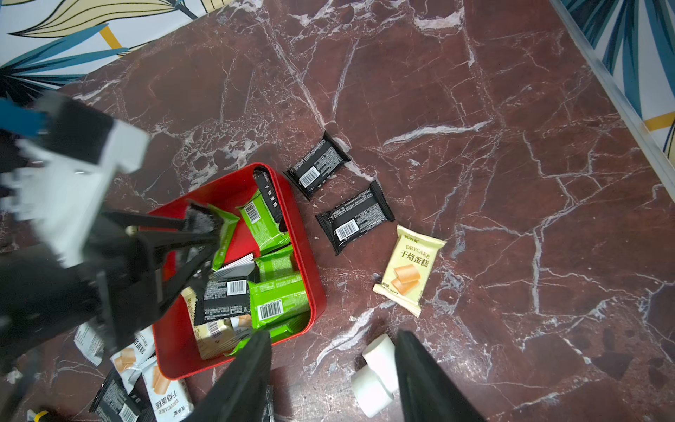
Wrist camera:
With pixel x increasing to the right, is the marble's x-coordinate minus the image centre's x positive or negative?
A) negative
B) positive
B

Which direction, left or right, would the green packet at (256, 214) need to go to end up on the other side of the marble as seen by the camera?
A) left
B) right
B

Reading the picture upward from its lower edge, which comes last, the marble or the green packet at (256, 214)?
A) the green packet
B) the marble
B

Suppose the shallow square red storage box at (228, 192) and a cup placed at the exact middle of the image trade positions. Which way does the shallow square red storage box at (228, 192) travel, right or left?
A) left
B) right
B

